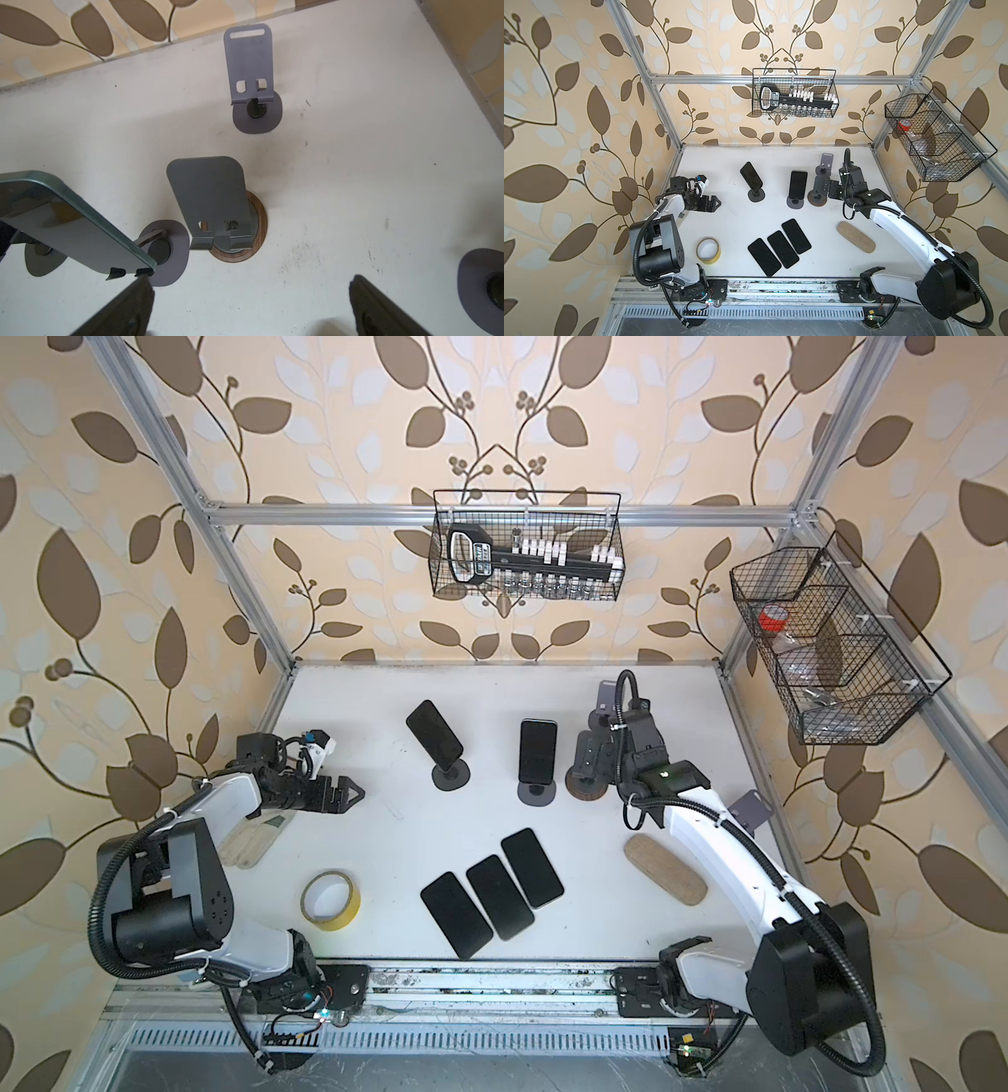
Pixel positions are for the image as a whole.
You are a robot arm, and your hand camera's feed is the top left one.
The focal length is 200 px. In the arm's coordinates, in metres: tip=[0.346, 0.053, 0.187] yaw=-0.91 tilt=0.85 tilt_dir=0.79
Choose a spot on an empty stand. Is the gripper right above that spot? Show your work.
Empty stand: at (209, 197)
Going straight down, the gripper lands at: (269, 272)
Offset right in the picture ≈ -0.047 m
Offset up in the picture ≈ 0.062 m
Picture right, in the arm's axes = (cos(yaw), sin(yaw)) = (cos(-0.91), sin(-0.91)) = (0.614, -0.790)
Picture up, in the arm's axes = (-sin(yaw), cos(yaw)) = (0.790, 0.614)
Move = offset right × picture right + offset up × picture up = -0.047 × (0.614, -0.790) + 0.062 × (0.790, 0.614) = (0.020, 0.075) m
Target = tip + move = (0.346, 0.053) + (0.020, 0.075) = (0.366, 0.128) m
Distance to move = √(0.020² + 0.075²) = 0.078 m
Lined up (within 0.02 m)? 0.078 ≥ 0.02, so no
